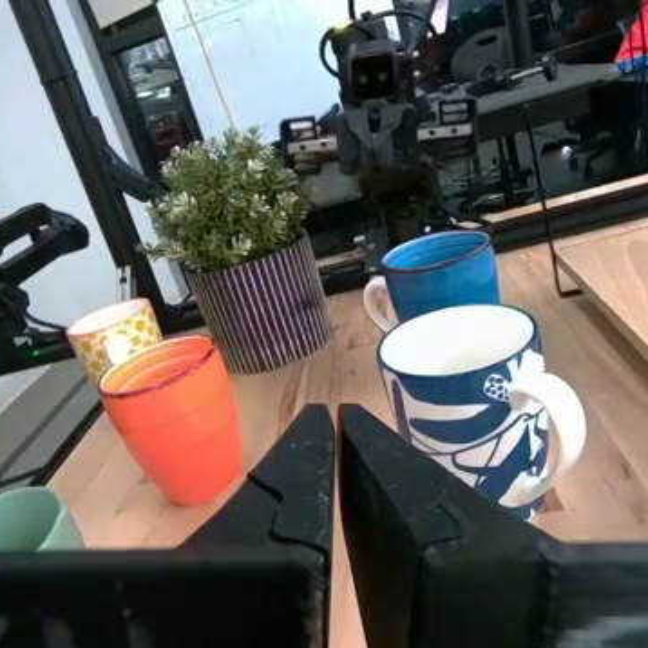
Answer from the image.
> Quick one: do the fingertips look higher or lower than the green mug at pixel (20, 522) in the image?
higher
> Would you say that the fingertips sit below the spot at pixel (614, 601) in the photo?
no
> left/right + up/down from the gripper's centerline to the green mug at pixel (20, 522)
left by 15.4 cm, then down by 15.6 cm
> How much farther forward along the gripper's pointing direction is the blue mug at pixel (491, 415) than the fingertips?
15.2 cm
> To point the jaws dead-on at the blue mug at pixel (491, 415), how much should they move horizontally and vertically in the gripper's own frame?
right by 8.9 cm, then down by 8.2 cm
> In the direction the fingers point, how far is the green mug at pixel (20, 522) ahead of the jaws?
16.5 cm
